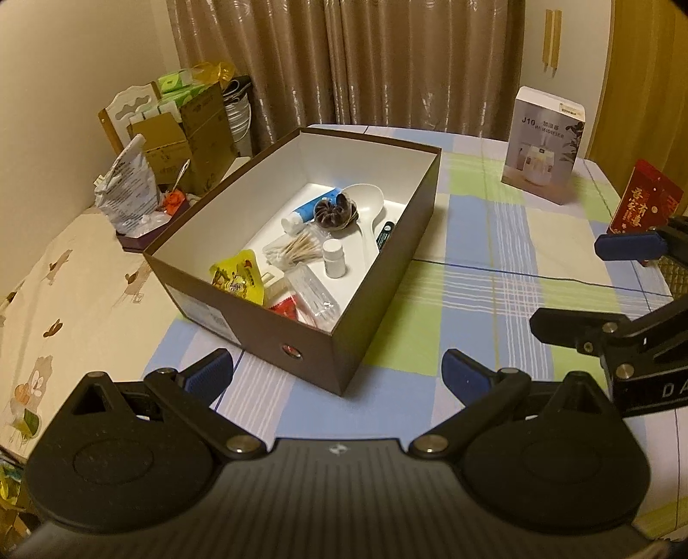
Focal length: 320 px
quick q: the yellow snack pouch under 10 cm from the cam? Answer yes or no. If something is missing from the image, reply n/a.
No
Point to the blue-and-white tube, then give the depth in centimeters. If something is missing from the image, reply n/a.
(300, 213), 48.7 cm
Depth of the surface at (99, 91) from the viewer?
106.1 cm
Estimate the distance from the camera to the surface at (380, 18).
111.8 cm
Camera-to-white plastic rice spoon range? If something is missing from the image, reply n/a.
50.2 cm
